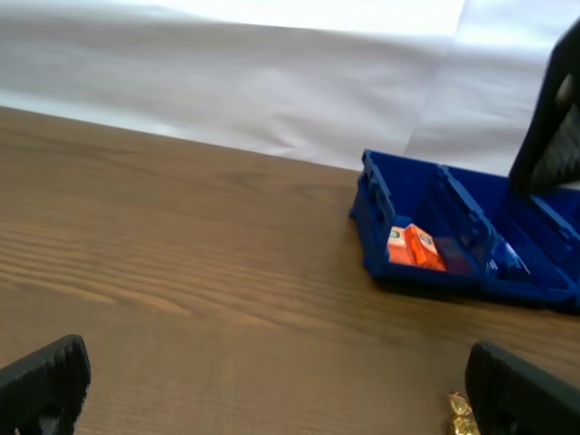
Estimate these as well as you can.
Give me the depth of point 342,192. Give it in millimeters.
About 566 millimeters.
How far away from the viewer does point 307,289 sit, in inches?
About 14.8 inches.
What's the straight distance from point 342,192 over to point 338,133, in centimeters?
About 9.8 centimeters.
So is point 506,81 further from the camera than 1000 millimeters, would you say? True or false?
False.
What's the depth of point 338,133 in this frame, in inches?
About 23.6 inches.
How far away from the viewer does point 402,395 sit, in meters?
About 0.297 meters.
